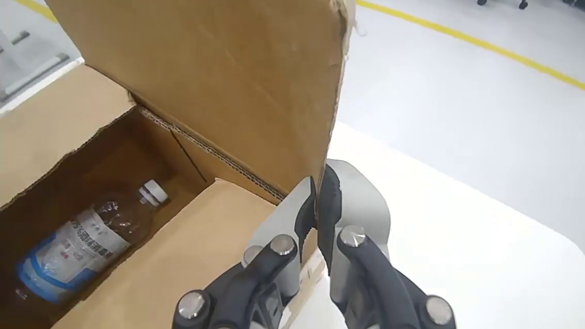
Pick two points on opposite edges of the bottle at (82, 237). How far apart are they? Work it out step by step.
Real span ~ 6.3 cm
Opposite edges: (69, 220), (106, 266)
Span in the image = sqrt((106 - 69)**2 + (266 - 220)**2) = 59 px
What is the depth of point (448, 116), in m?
1.268
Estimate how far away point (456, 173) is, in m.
1.099
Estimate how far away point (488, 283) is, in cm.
28.0
